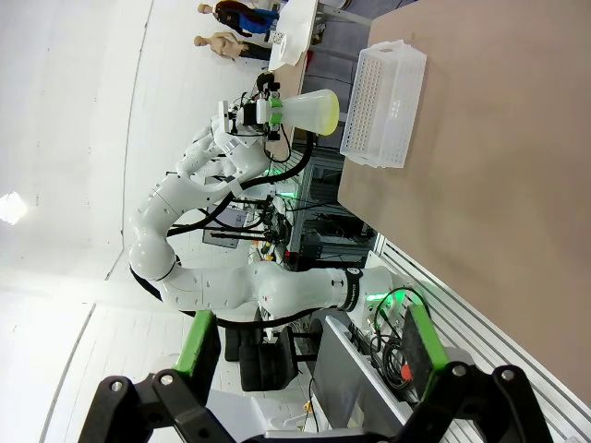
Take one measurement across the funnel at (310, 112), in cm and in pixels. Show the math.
Actual span ~ 12.0 cm
Opposite edges: (282, 112), (338, 112)
Apparent span = 338 - 282 = 56 px
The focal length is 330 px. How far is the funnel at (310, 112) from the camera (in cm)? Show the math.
Depth = focal length * actual span / apparent span = 330 * 12.0 / 56 = 70.7 cm
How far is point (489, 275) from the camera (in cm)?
46.0
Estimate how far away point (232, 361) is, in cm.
298.0
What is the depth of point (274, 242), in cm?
221.5
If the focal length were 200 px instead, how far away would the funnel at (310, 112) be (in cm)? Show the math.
Depth = focal length * actual span / apparent span = 200 * 12.0 / 56 = 42.9 cm
